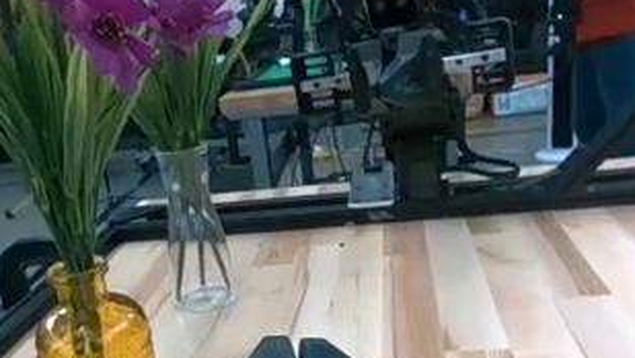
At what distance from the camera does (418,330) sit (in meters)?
0.509

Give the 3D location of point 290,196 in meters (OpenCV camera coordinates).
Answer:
(-0.036, 0.023, 0.846)

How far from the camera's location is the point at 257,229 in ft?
2.571

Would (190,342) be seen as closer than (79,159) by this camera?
No

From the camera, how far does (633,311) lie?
0.510 meters

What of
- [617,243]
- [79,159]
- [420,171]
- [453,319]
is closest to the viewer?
[79,159]

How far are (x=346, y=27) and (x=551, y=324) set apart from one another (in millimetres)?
298

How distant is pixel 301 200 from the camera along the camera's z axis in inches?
32.59

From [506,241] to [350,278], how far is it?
0.532 feet

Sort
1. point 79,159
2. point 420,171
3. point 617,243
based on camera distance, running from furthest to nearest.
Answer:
point 420,171 → point 617,243 → point 79,159

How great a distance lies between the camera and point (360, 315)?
1.773ft

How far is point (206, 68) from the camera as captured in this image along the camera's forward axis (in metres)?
0.555

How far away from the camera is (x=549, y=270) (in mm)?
594

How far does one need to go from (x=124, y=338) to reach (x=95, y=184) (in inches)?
3.28

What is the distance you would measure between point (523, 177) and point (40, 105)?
59.8 cm

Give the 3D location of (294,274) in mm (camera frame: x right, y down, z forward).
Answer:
(-23, 92, 637)

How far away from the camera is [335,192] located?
2.784 feet

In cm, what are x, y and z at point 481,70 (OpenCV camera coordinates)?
(13.3, -8.7, 58.5)

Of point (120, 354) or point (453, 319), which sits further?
point (453, 319)

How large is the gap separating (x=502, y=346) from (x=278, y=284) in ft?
0.722

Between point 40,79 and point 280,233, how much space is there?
0.488 metres

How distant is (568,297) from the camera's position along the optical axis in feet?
1.777

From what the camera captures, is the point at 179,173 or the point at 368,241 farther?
the point at 368,241
